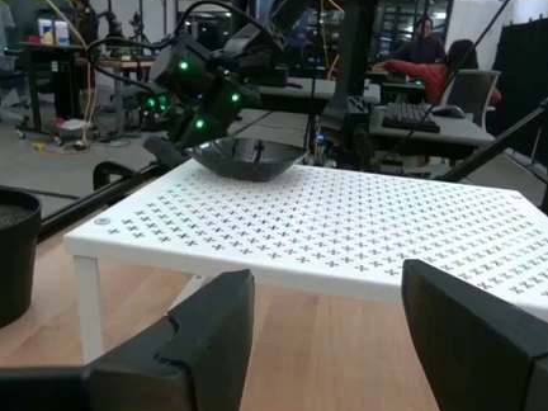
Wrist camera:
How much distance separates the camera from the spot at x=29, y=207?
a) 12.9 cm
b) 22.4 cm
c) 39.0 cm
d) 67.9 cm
c) 39.0 cm
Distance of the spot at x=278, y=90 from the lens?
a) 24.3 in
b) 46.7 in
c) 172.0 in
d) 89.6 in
b) 46.7 in
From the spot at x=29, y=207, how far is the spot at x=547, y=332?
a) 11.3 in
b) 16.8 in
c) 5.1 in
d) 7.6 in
b) 16.8 in
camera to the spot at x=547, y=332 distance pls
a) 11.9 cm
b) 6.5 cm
b) 6.5 cm
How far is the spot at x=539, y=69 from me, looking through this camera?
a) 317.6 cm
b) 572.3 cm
a) 317.6 cm
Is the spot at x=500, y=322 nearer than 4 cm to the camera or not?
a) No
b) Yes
a) No
